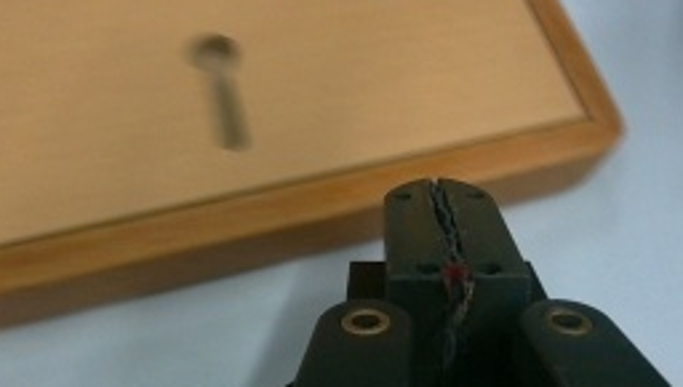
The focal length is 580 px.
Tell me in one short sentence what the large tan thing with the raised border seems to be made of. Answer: It seems to be made of wood.
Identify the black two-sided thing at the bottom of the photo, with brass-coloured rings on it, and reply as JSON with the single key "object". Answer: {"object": "robot gripper"}
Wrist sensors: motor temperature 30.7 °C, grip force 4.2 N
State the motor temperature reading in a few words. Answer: 30.7 °C
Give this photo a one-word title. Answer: Gripper
I'm trying to figure out if point 270,316 or point 561,324 is closer to the camera. Which? Answer: point 561,324
